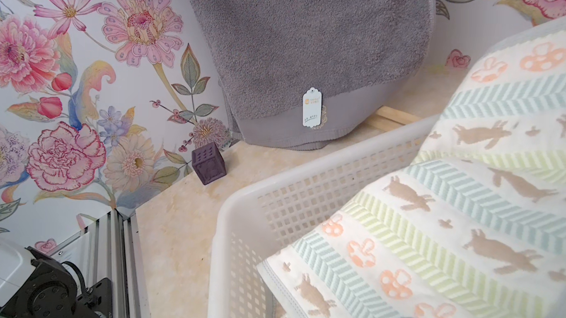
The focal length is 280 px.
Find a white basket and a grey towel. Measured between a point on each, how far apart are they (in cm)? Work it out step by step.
White basket: pixel (274, 210), depth ≈ 36.3 cm
Grey towel: pixel (318, 15), depth ≈ 46.2 cm
Offset across the image ≈ 30.3 cm
Depth offset = 46.2 − 36.3 = 9.9 cm
Total distance = √(offset across the image² + depth offset²) = √(30.3² + 9.9²) = 31.9 cm
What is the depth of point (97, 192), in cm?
65.3
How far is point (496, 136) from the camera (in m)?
0.268
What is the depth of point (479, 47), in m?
0.499
